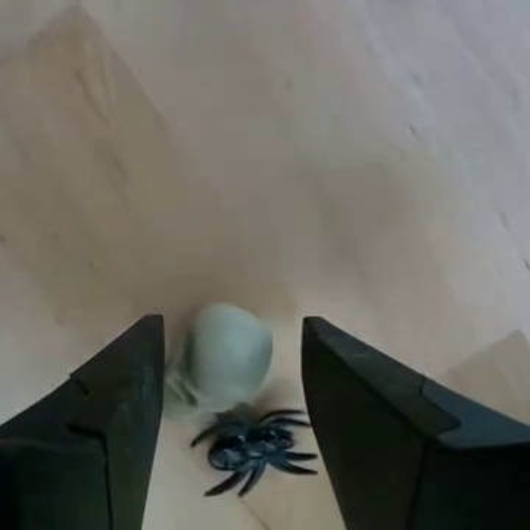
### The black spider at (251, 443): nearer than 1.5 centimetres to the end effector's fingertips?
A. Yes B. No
B. No

